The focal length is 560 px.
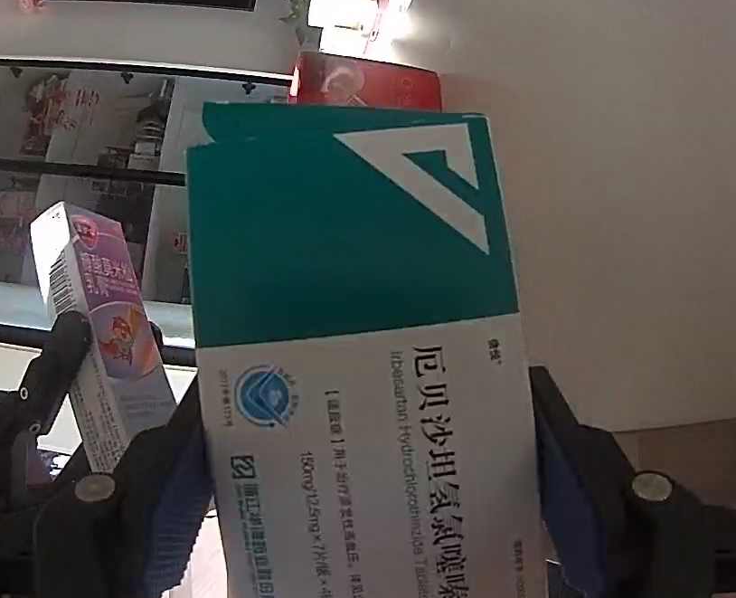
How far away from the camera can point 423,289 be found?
0.104m

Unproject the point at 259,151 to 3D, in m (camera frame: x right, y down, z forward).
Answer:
(-0.021, -0.028, 0.105)

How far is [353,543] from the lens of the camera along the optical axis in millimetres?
106

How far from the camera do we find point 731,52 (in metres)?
0.108

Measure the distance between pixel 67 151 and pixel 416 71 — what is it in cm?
188.6

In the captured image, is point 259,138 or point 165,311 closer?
point 259,138

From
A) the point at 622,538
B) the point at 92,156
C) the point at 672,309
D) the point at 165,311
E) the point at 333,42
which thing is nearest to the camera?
the point at 622,538

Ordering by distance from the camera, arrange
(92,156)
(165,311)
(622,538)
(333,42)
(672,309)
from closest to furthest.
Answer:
(622,538) < (672,309) < (333,42) < (165,311) < (92,156)

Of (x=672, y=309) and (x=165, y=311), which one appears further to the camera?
(x=165, y=311)

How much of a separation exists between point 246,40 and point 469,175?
2.472 m

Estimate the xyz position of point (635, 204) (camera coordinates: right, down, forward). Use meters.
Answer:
(0.080, -0.027, 0.152)

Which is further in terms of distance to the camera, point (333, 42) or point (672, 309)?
point (333, 42)

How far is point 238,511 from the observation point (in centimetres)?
10.5

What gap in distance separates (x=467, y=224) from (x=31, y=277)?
1990 millimetres

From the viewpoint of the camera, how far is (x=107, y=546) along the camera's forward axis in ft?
0.235

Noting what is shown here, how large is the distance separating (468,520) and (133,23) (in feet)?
8.521

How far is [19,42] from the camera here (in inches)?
76.88

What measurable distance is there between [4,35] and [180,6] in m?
0.868

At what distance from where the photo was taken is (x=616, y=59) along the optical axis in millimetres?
156

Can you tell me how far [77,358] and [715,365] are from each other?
209 millimetres

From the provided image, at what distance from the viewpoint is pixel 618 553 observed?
70 mm

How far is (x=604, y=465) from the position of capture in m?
0.087

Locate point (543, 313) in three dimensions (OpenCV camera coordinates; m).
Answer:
(0.066, 0.006, 0.203)
